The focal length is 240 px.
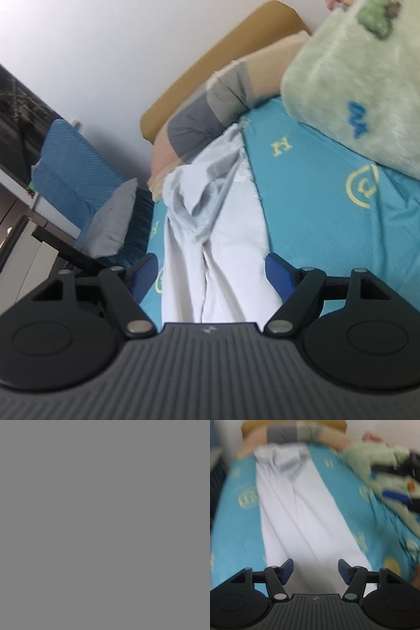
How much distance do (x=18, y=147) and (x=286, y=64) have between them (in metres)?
1.77

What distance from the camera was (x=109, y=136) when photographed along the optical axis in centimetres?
117.3

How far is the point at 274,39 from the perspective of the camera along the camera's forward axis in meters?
0.71

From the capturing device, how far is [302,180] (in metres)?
0.36

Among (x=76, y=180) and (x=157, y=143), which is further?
(x=76, y=180)

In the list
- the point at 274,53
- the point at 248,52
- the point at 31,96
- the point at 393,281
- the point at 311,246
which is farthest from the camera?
the point at 31,96

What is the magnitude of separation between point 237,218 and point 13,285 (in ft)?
2.39

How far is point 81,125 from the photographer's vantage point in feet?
3.68

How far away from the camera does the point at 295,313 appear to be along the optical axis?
0.06 m

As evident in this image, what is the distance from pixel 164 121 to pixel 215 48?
0.38 m

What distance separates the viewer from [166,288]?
0.43 m

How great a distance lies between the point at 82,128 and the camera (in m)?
1.14

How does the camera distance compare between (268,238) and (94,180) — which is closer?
(268,238)

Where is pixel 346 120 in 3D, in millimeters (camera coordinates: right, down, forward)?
(191, -123, 279)

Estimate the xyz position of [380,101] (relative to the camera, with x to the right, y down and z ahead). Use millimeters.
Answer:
(209, -129, 215)

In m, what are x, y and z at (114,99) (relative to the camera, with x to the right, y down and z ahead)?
(-0.474, -0.542, 1.023)

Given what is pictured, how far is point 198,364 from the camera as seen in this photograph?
0.148 feet

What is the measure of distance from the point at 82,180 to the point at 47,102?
1.679 feet

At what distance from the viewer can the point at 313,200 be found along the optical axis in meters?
0.32

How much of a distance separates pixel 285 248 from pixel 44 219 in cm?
199.2

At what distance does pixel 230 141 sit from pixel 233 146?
0.109 feet

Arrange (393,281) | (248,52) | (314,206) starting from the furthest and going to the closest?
1. (248,52)
2. (314,206)
3. (393,281)

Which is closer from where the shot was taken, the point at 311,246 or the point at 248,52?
the point at 311,246
